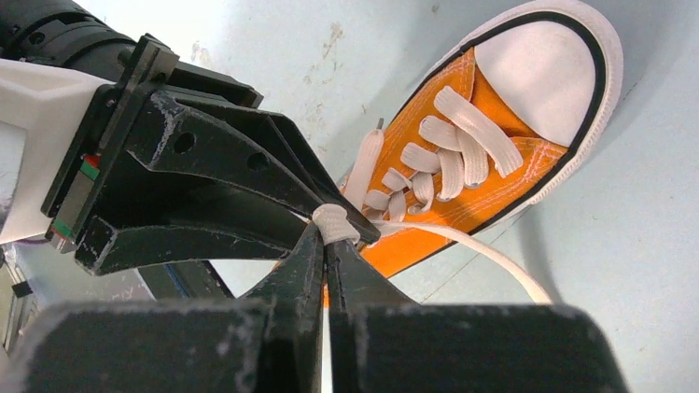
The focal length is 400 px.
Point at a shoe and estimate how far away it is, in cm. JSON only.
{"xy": [511, 103], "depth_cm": 18.3}
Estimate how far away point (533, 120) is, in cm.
18.1
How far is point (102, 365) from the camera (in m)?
0.031
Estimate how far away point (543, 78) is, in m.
0.174
